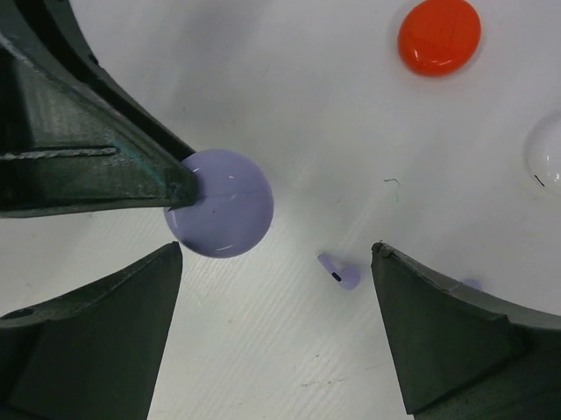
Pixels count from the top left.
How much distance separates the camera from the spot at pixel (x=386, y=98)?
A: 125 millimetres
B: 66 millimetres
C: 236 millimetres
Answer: C
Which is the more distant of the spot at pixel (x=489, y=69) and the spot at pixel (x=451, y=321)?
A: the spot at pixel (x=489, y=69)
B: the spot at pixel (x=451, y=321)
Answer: A
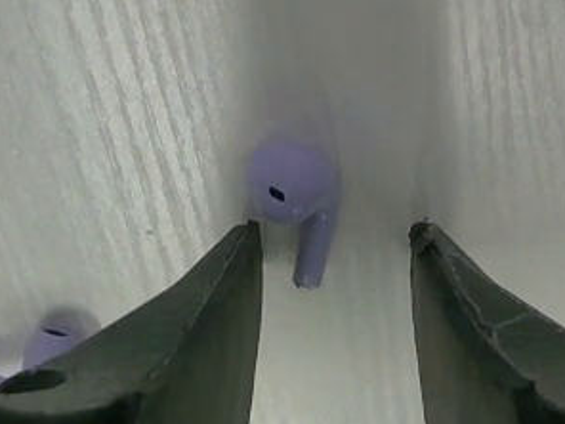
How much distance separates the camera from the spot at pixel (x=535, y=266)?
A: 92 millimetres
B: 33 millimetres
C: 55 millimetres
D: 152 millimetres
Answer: D
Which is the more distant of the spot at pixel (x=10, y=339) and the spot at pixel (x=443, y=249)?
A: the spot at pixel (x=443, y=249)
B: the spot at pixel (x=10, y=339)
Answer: B
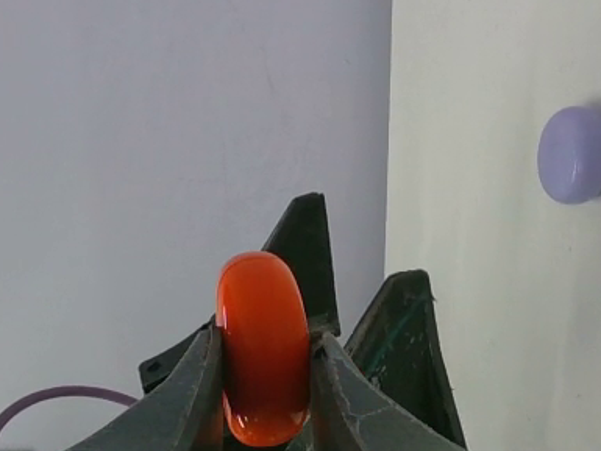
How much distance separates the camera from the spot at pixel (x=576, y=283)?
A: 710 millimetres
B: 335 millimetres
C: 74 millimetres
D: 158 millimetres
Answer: B
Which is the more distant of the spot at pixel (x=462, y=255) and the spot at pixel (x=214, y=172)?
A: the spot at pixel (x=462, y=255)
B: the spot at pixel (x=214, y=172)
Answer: B
